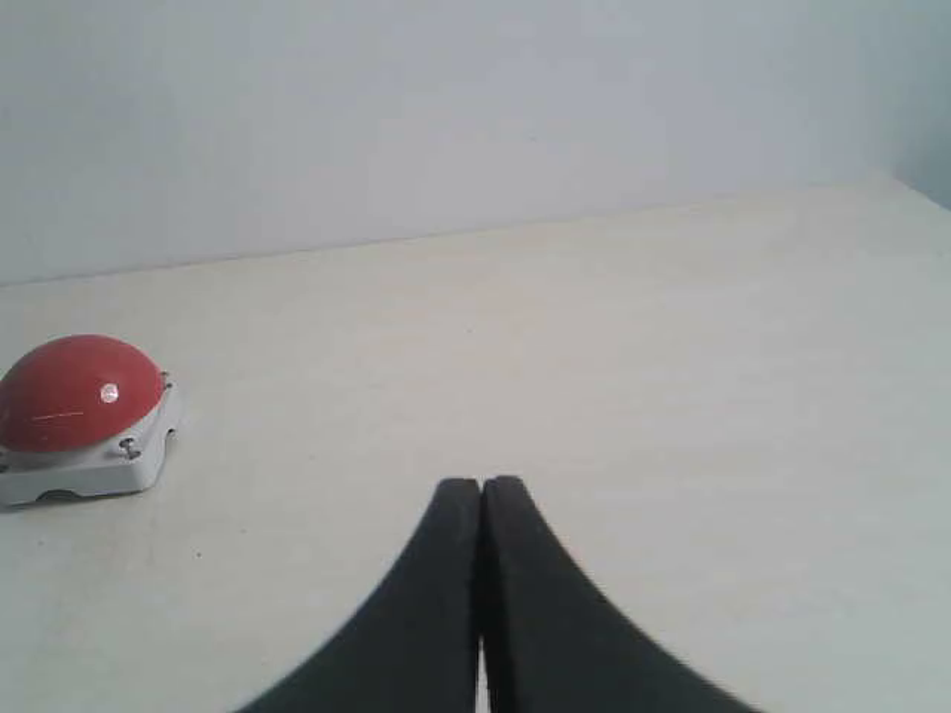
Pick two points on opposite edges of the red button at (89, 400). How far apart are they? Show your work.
Real span ≈ 9.5 cm
Endpoints: (89, 334), (89, 498)
Apparent span = 498 − 334 = 164 px
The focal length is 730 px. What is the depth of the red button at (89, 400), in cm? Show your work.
Depth = focal length × real span / apparent span = 730 × 9.5 / 164 = 42.3 cm
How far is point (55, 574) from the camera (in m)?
0.37
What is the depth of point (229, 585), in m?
0.35
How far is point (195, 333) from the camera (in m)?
0.57
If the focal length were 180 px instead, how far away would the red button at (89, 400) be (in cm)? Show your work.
Depth = focal length × real span / apparent span = 180 × 9.5 / 164 = 10.4 cm
